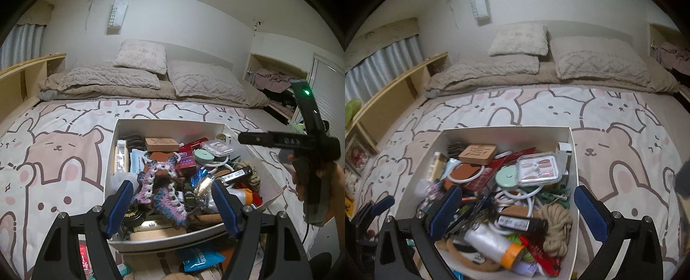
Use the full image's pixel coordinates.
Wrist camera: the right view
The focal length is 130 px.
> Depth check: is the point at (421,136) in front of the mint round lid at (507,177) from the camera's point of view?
no
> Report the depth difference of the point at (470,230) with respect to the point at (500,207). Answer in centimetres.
-3.6 cm
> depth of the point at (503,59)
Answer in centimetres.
68.2 cm
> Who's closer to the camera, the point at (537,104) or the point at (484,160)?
the point at (484,160)
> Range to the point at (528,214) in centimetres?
17.3 cm
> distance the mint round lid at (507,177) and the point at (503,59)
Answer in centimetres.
75.2 cm
